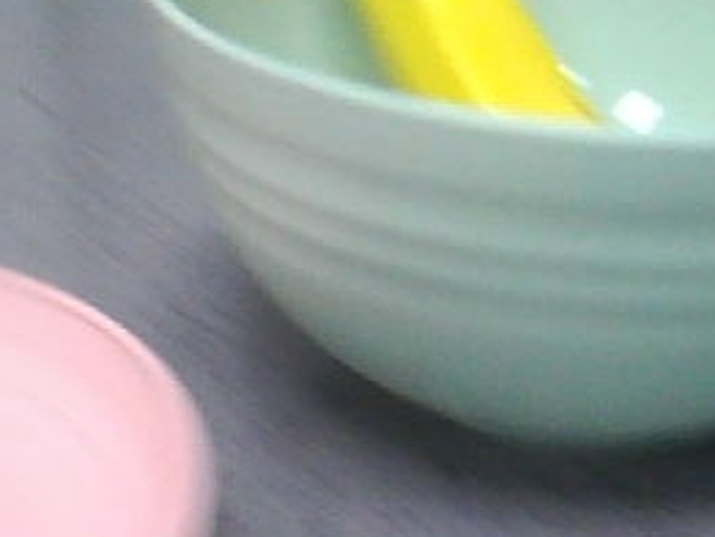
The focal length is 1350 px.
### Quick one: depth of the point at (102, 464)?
27.4 cm

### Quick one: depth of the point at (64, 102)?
49.6 cm

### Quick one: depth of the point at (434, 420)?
31.5 cm

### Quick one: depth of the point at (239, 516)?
27.9 cm

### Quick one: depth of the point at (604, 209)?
23.4 cm

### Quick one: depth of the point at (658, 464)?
30.2 cm

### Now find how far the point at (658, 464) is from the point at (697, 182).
9.4 cm

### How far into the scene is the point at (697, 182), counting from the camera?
22.9 cm

